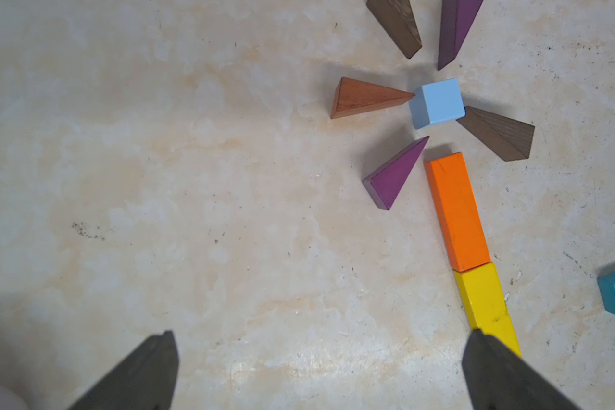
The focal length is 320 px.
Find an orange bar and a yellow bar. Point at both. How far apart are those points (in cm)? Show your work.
Orange bar: pixel (449, 182), depth ≈ 26.4 cm
Yellow bar: pixel (478, 282), depth ≈ 26.3 cm
Offset in the image plane ≈ 7.9 cm
Depth offset = 26.4 − 26.3 = 0.1 cm
Distance = √(offset in the image plane² + depth offset²) = √(7.9² + 0.1²) = 7.9 cm
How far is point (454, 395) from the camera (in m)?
0.269
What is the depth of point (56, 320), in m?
0.244
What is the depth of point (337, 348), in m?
0.262
